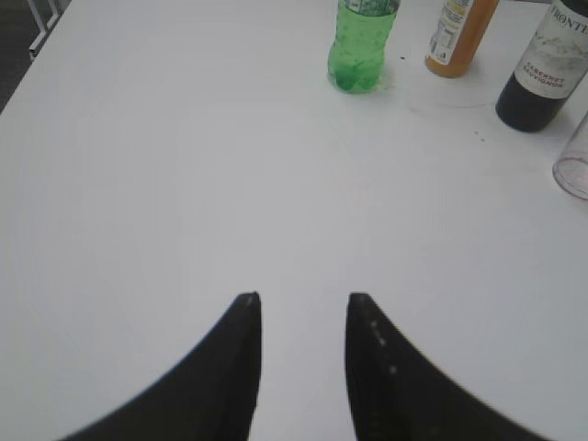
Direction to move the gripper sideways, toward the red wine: right.
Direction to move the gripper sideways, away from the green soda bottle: left.
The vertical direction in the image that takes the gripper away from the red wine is down.
